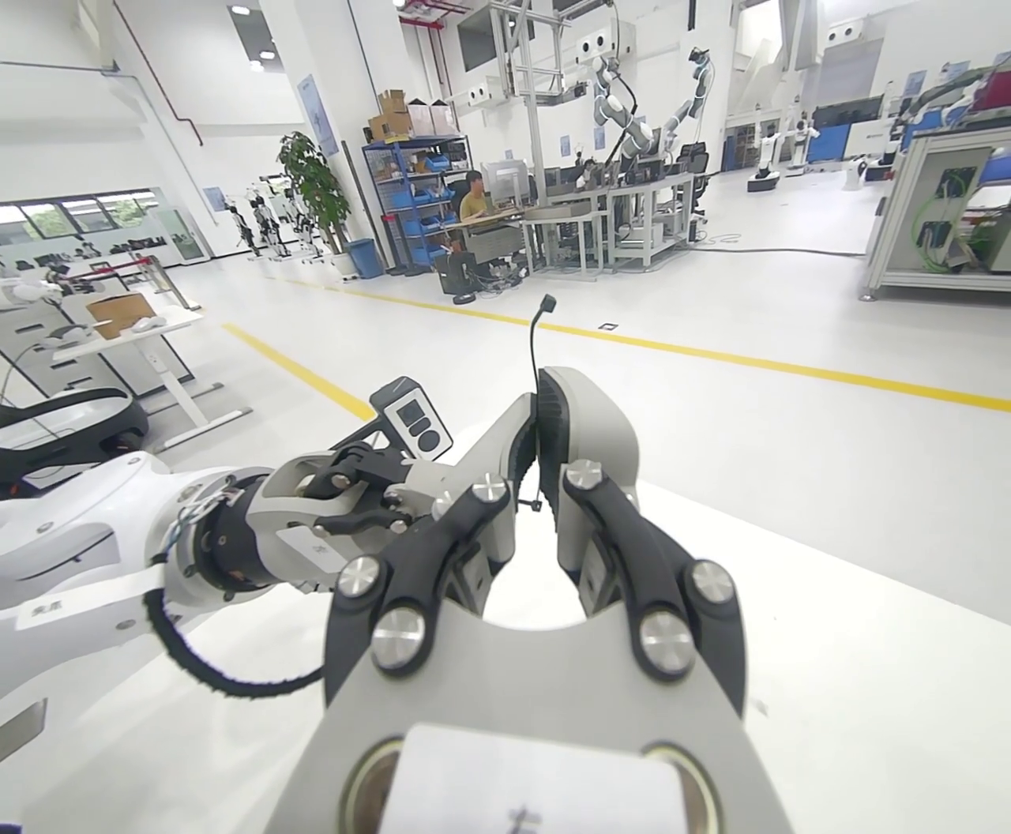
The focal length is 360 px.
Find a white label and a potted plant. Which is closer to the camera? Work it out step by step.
White label: pixel (458, 780), depth ≈ 4.3 cm
Potted plant: pixel (303, 160), depth ≈ 460.8 cm
Compare the depths: 4.3 < 460.8
Answer: white label
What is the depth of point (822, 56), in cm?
485.7
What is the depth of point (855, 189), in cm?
492.4
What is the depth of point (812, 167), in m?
5.693
